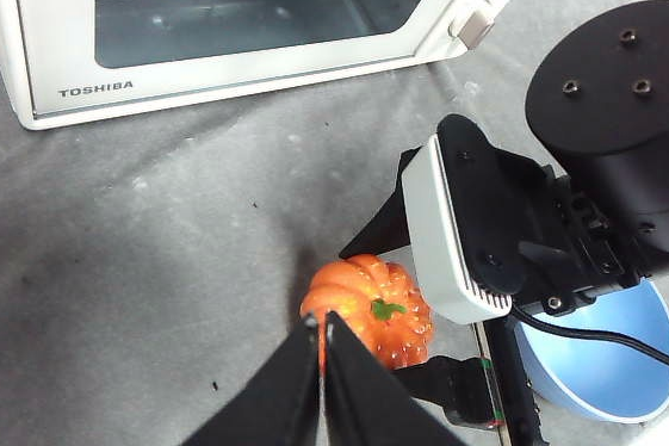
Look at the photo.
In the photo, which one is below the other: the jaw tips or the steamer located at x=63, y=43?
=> the jaw tips
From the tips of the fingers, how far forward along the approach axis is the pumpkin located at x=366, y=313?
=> 15.3 centimetres
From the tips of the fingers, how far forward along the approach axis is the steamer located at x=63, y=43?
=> 17.7 centimetres
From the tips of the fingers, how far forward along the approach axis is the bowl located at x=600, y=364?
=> 23.3 centimetres
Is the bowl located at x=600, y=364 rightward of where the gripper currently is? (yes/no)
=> yes
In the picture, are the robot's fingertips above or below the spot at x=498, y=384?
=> above
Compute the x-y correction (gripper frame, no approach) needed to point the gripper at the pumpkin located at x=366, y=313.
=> right: 2.3 centimetres / down: 9.3 centimetres
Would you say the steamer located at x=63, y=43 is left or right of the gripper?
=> left
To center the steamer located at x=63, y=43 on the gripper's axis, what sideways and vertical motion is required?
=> left: 13.0 centimetres / up: 4.8 centimetres
